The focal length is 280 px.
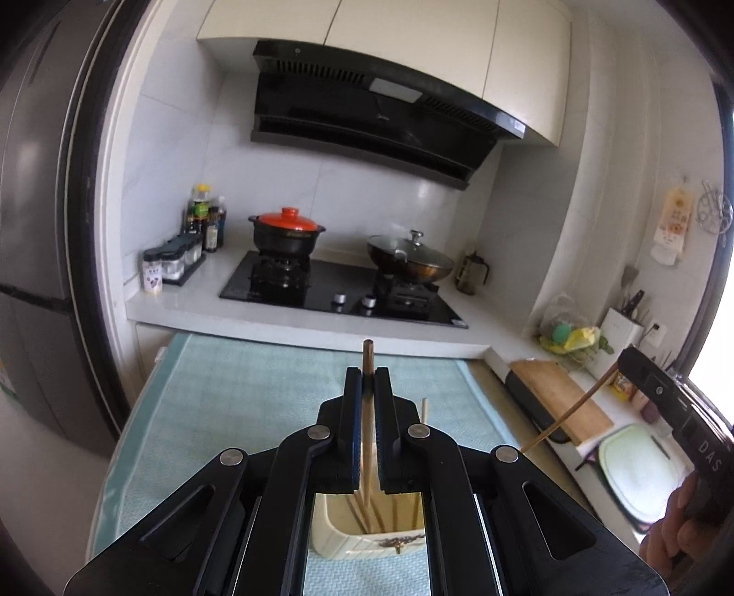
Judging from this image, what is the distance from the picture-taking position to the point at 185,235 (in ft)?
2.531

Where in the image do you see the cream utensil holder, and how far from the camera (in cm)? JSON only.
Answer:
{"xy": [367, 539], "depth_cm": 21.0}

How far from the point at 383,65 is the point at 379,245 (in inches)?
22.66

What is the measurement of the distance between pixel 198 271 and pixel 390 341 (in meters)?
0.627

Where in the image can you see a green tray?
[642, 468]

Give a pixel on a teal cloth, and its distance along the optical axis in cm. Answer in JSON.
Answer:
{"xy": [238, 404], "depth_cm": 47.0}

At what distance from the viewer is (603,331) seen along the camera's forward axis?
74.8cm

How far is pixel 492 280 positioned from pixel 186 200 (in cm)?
127.2

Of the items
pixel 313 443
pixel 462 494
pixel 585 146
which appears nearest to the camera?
pixel 462 494

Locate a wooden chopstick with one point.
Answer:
(367, 440)

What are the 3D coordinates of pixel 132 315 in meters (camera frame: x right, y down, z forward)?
(-0.595, 0.030, 0.546)

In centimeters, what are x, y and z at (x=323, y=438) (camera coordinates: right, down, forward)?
(-1.2, 3.9, 7.5)

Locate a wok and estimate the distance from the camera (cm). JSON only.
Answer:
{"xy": [408, 264], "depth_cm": 84.6}

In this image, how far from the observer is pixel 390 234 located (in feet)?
3.969

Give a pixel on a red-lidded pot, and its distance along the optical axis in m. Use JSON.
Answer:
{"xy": [286, 232], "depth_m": 0.781}

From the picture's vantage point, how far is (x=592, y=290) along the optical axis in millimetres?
799

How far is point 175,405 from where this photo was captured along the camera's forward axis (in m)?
0.408

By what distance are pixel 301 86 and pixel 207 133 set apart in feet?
1.393

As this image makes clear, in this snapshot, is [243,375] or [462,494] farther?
[243,375]

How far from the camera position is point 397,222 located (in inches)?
46.91

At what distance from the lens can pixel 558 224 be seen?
800 millimetres

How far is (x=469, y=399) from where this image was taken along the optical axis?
646 millimetres

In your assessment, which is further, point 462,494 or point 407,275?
point 407,275
